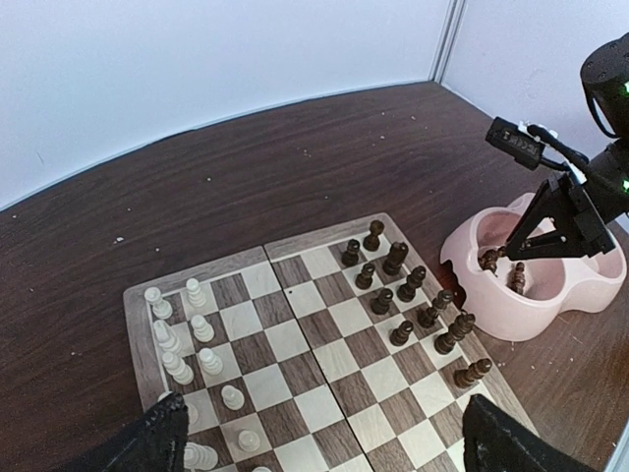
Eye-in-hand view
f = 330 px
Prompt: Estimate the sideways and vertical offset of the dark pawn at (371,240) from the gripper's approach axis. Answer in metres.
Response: 0.044 m right; 0.041 m down

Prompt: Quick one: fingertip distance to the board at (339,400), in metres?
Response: 0.153 m

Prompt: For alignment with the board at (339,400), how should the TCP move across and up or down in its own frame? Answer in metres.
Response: 0.010 m right; 0.116 m down

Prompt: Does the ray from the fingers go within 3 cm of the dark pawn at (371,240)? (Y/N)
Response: N

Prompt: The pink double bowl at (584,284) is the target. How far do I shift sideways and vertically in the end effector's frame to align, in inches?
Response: 11.9 in right; 3.1 in down

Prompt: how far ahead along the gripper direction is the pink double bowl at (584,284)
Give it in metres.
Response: 0.196 m

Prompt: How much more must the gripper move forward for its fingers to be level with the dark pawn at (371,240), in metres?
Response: 0.231 m

